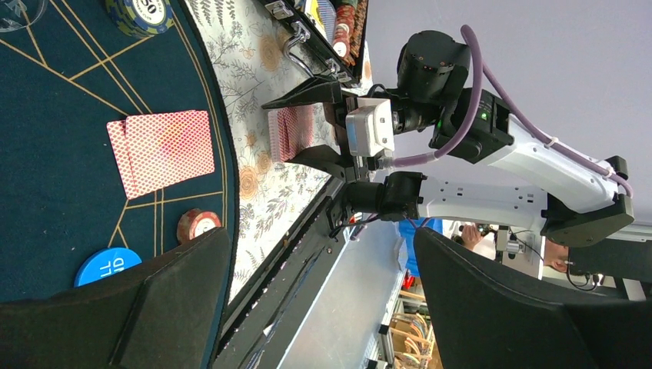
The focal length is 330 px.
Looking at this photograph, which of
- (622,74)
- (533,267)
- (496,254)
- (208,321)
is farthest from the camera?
(496,254)

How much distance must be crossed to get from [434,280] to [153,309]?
0.091 meters

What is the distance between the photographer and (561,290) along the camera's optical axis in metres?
0.074

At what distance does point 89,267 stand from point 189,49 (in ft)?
0.684

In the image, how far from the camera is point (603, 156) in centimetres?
72.3

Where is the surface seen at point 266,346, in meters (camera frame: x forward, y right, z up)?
(0.449, -0.084, -0.216)

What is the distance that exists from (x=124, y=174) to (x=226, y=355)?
0.803ft

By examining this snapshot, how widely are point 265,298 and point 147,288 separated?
1.286 feet

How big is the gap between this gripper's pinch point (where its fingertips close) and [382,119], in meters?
0.192

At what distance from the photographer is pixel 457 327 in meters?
0.100

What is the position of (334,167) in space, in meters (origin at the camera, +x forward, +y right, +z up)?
(0.389, 0.008, 0.024)

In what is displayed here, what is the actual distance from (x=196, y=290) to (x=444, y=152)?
0.332 metres

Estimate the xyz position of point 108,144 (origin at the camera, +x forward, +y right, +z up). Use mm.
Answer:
(251, -168, 33)

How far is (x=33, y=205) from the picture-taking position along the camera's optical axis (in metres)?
0.212

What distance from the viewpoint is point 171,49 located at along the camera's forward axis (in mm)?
295

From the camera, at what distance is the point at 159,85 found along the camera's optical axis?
0.286m

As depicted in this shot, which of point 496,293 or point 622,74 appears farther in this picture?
point 622,74

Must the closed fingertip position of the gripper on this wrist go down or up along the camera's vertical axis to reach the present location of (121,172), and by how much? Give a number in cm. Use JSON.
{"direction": "up", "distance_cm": 3.1}

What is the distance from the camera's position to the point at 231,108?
1.226 ft

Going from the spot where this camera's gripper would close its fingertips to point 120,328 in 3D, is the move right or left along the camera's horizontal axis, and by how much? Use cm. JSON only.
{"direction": "left", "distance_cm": 4.2}

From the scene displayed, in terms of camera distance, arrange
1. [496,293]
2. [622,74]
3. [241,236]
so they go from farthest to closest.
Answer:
[622,74] > [241,236] > [496,293]

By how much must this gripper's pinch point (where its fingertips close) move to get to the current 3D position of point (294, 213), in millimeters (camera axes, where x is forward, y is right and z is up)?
(357, -48, -20)

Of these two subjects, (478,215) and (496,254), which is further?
(496,254)

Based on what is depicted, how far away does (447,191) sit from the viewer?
571 mm

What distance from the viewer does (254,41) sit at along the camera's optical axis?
40.1cm

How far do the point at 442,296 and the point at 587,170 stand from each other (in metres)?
0.433

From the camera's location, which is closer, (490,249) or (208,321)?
(208,321)
